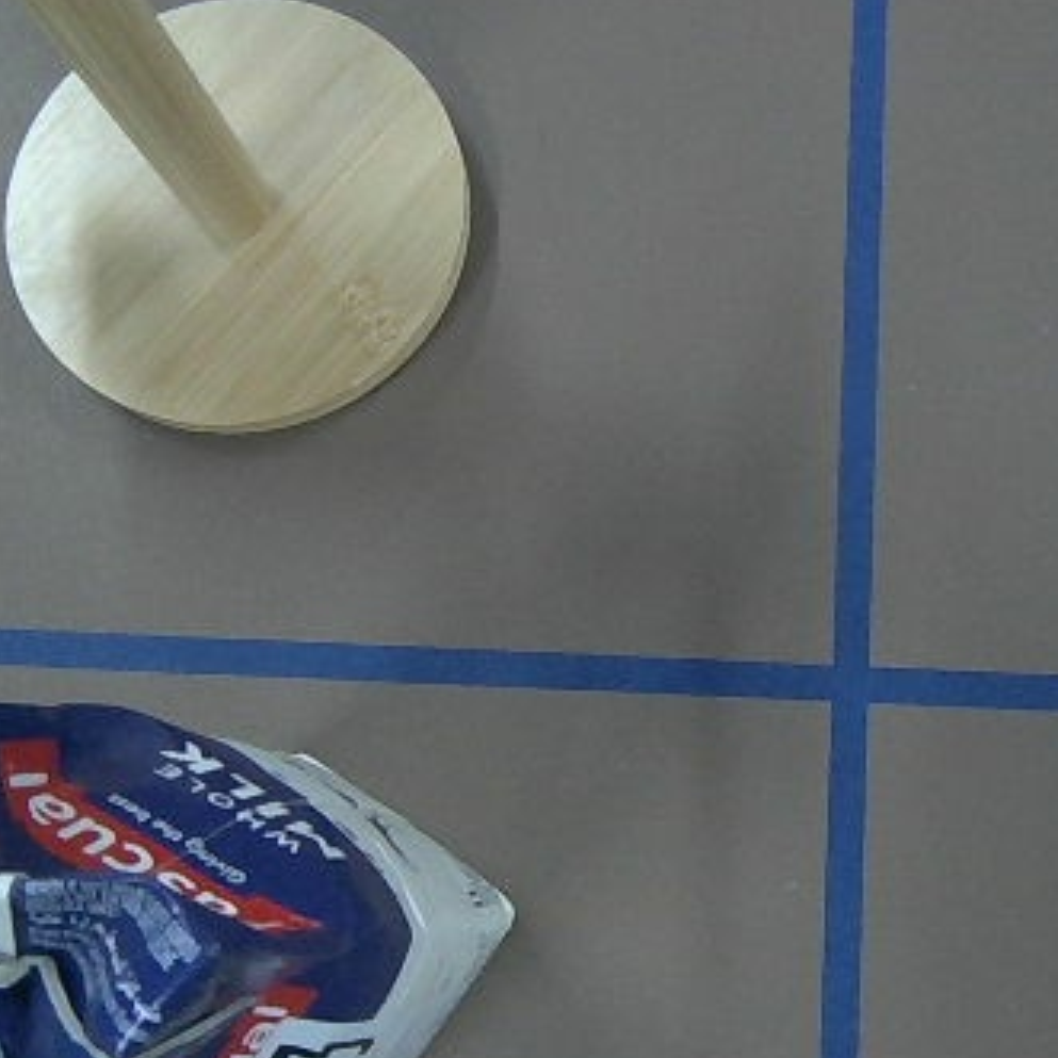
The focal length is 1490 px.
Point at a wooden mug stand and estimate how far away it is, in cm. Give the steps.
Position in the image: (241, 196)
Edges: (22, 145), (389, 45)
Size in pixels = √((389 - 22)² + (145 - 45)²) = 380 px
Real size ≈ 10.6 cm
Depth = focal length × real size / size in pixels = 1490 × 10.6 / 380 = 41.6 cm
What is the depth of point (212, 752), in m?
0.276
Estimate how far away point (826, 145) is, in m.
0.429
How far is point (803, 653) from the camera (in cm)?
40.4
